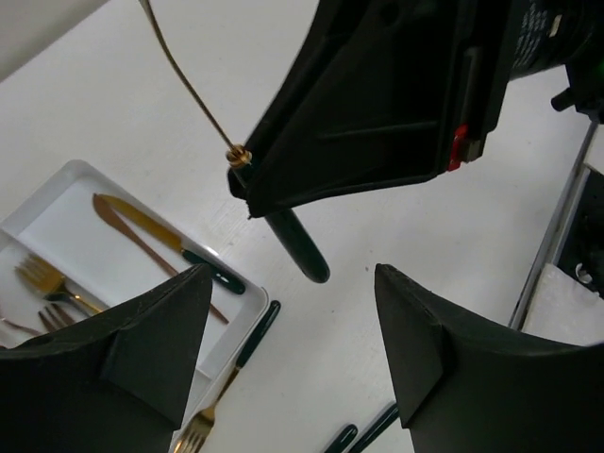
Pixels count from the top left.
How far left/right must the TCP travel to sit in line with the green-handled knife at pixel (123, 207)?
20.1 centimeters to the left
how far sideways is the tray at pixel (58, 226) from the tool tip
26.4 centimeters to the left
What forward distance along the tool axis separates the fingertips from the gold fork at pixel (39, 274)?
12.0 centimeters
